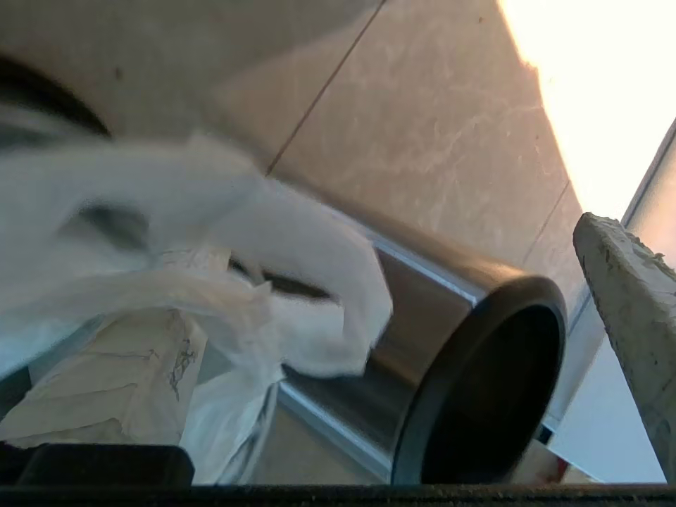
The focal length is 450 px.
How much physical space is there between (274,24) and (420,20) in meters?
0.221

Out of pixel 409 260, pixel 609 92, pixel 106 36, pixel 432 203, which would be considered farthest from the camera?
pixel 609 92

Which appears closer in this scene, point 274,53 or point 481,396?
point 481,396

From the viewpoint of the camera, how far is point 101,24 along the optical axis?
38.5 cm

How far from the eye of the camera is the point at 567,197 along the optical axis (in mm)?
1009

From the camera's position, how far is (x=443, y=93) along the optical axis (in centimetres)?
65.8

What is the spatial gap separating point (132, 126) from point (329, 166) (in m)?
0.229

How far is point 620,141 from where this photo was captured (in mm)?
1115

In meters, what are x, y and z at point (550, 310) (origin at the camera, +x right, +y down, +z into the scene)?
(0.166, 0.045, 0.345)

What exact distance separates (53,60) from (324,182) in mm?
295

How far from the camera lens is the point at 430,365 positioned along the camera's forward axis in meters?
0.278

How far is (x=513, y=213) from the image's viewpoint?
879 mm

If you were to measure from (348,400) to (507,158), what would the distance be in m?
0.635

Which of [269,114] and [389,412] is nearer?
[389,412]

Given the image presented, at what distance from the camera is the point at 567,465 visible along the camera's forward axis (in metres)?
1.111

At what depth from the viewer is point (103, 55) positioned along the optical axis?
392mm

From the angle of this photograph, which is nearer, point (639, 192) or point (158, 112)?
point (158, 112)

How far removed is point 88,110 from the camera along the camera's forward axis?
391 mm

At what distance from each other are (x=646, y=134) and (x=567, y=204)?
0.444 m

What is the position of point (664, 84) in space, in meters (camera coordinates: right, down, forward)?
(0.908, -0.472, 1.201)

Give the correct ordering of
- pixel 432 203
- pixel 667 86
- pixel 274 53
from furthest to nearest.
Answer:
pixel 667 86 → pixel 432 203 → pixel 274 53

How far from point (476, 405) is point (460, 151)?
0.437m

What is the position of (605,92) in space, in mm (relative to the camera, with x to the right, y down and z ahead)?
(602, -363, 984)
